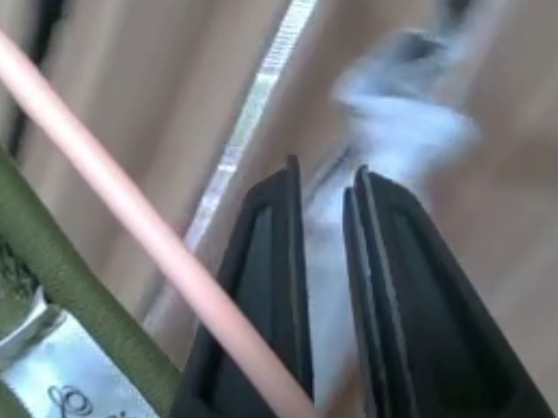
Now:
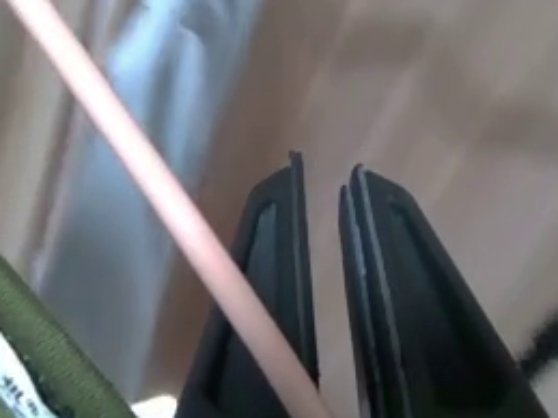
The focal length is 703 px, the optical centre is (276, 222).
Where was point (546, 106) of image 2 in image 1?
out of view
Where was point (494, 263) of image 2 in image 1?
out of view
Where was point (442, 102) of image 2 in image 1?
out of view
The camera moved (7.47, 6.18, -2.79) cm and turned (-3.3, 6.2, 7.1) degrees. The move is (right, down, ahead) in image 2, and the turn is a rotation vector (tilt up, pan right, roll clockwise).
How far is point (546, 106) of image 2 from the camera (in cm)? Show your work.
In image 1: out of view, so can't triangulate
Estimated depth ≈ 70.2 cm
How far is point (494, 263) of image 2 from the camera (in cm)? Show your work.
In image 1: out of view, so can't triangulate
Estimated depth ≈ 83.1 cm
